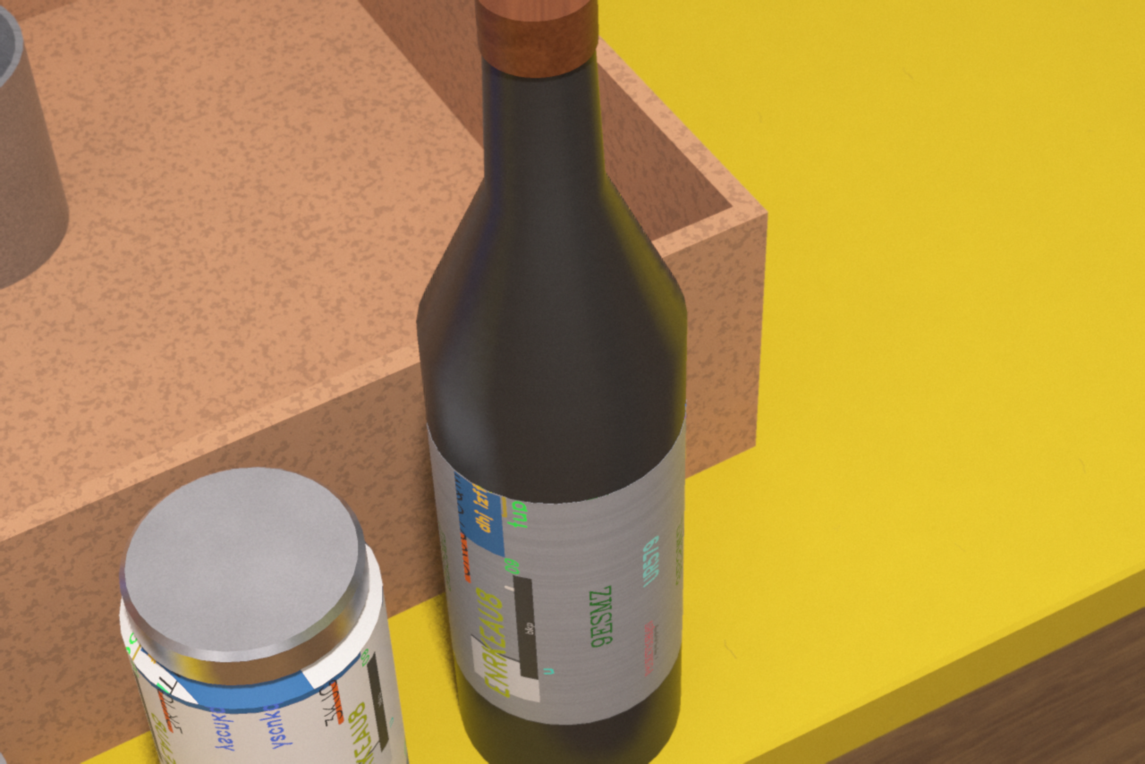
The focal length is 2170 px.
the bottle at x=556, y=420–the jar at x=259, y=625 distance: 0.100 meters
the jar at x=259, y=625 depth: 0.595 meters
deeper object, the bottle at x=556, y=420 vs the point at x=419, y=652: the point at x=419, y=652
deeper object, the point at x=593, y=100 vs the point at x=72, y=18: the point at x=72, y=18
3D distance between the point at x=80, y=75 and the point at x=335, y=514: 0.423 meters
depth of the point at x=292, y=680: 0.602 meters
